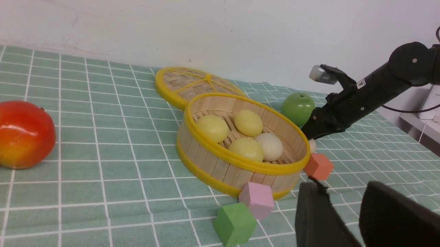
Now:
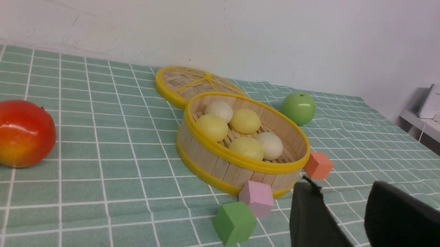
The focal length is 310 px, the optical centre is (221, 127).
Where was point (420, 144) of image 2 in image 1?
[420, 145]
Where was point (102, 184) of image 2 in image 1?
[102, 185]
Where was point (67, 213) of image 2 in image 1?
[67, 214]
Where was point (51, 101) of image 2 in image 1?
[51, 102]
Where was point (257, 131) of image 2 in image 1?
[258, 132]
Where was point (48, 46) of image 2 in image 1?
[48, 47]
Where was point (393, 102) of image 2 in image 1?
[393, 103]
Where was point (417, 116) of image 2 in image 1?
[417, 116]
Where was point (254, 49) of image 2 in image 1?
[254, 50]
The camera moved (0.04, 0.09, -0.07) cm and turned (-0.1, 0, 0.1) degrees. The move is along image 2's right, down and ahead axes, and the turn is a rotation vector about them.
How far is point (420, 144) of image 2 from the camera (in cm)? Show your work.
In image 1: (420, 145)
Lens distortion: small
Corrected for the turn = (420, 145) rotated by (0.1, 0, -0.1) degrees = (420, 144)
Disparity in x = 420 - 420 = 0 px, too small to triangulate
Estimated depth ≈ 94.8 cm
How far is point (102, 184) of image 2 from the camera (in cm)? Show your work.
In image 1: (102, 185)
Lens distortion: small
Corrected for the turn = (102, 185) rotated by (0.1, 0, -0.1) degrees = (102, 185)
Disparity in y = 185 - 184 = 1 px, too small to triangulate
Estimated depth ≈ 38.7 cm
